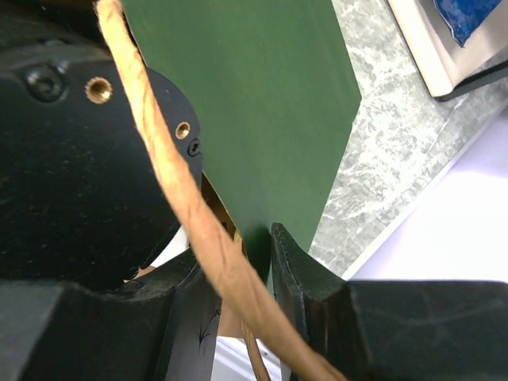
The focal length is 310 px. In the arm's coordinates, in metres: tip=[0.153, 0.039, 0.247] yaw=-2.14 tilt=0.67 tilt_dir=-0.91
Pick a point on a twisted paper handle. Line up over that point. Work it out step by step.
Twisted paper handle: at (230, 273)
Going straight down, the gripper lands at: (248, 227)
Gap right in the image ~ -0.022 m
Gap up in the image ~ 0.025 m (measured in the arm's xy plane; from this camera angle, the point appears below the landing spot)
Image right, in the arm's axes = (cos(yaw), sin(yaw)) = (cos(-2.14), sin(-2.14)) = (-0.539, -0.842)
Image up, in the arm's axes = (-sin(yaw), cos(yaw)) = (0.842, -0.539)
Move = gap right * image right + gap up * image up = -0.022 * (-0.539, -0.842) + 0.025 * (0.842, -0.539) = (0.033, 0.005) m
Goal = tip + move = (0.153, 0.039) + (0.033, 0.005) = (0.186, 0.044) m
Distance to move = sqrt(0.033**2 + 0.005**2) = 0.033 m
Lined up already (within 0.02 m)? 0.033 >= 0.02, so no
